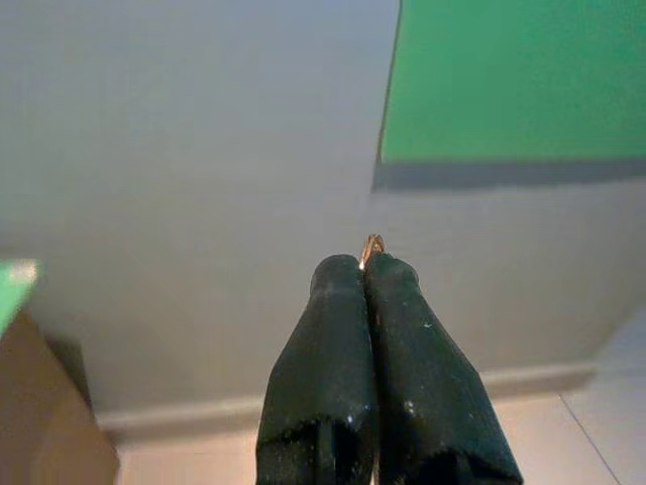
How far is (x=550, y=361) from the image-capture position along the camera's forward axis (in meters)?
0.900

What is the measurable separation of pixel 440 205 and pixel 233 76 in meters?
0.307

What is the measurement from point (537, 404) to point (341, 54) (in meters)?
0.858

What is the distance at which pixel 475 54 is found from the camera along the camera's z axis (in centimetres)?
41.0

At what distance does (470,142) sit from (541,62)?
10.5cm

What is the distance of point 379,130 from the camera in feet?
1.525

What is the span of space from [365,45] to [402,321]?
39.5 centimetres

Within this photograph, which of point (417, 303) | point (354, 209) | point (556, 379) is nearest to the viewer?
point (417, 303)

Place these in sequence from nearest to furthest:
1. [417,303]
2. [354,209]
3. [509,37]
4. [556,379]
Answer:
[417,303]
[509,37]
[354,209]
[556,379]

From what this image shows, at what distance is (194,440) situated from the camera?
31.82 inches

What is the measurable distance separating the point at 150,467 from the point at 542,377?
33.04 inches

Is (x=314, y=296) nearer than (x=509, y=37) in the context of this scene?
Yes

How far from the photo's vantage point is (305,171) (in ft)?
1.597

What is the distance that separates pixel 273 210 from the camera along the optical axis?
51.8 cm

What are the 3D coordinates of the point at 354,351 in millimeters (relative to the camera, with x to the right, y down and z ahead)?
(5, 17, 63)

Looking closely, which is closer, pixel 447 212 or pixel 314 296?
pixel 314 296

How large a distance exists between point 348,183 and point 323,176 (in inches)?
1.33

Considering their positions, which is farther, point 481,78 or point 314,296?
point 481,78

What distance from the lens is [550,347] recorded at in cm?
86.1

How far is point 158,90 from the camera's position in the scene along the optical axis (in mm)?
405

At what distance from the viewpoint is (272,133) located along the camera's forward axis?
45.1 cm

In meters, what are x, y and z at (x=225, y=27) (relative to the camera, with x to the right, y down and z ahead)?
(-0.092, -0.198, 0.377)

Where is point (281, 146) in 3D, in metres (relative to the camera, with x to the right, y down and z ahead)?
(-0.049, -0.108, 0.461)
